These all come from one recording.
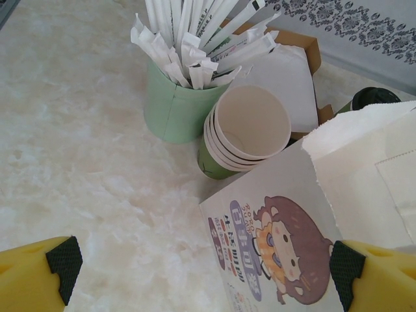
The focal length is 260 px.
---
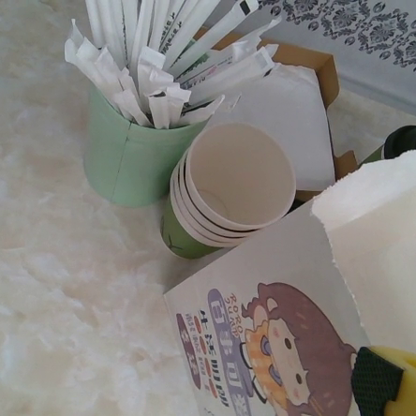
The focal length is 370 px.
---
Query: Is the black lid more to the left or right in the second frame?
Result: right
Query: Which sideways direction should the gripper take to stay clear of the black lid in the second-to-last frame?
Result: left
